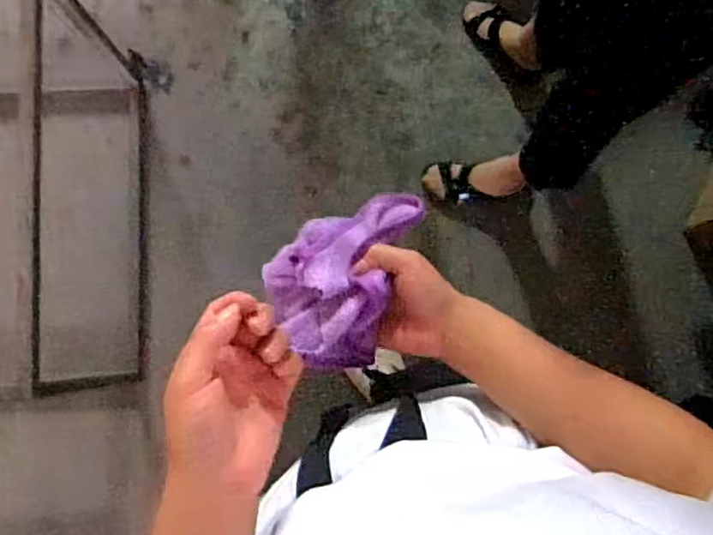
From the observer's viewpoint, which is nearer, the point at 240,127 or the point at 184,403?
the point at 184,403

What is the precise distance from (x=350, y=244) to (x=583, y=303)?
33.32 inches

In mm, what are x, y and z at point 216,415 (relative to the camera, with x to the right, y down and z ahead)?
(-82, 86, 373)

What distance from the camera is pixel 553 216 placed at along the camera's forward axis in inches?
48.65

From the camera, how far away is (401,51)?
1.392 metres

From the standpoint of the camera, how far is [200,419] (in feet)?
1.207

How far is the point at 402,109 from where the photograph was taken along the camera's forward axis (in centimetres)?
139.2

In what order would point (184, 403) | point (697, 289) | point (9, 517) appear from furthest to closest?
1. point (9, 517)
2. point (697, 289)
3. point (184, 403)

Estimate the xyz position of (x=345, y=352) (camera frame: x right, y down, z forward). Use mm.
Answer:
(-9, 72, 541)

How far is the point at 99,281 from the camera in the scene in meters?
1.348

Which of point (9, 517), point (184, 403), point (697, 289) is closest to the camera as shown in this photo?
point (184, 403)

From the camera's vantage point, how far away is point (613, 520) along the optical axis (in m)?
0.299

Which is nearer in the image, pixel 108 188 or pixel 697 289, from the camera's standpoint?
pixel 697 289

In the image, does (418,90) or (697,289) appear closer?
(697,289)

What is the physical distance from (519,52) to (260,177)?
607mm

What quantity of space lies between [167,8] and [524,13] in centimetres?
77.5

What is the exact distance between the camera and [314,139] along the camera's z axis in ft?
4.647

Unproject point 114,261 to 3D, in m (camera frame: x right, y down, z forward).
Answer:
(-0.517, -0.012, 1.360)

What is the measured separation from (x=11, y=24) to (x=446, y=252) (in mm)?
905

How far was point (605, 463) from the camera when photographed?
427 mm

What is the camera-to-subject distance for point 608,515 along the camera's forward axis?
0.305 m

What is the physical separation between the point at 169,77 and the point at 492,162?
0.728 meters

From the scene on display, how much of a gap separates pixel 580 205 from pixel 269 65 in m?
0.726
